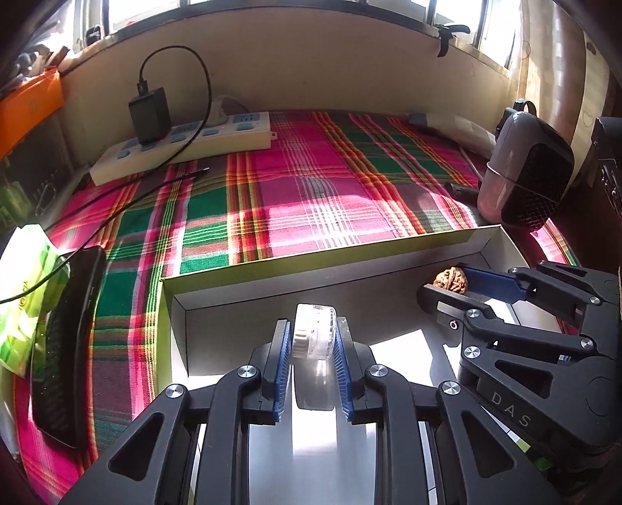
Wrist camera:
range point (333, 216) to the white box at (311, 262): 0.08 meters.
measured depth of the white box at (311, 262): 0.12 meters.
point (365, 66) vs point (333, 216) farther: Point (365, 66).
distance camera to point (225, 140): 0.23 meters.
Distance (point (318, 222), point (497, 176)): 0.18 meters.
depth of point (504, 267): 0.15 meters.
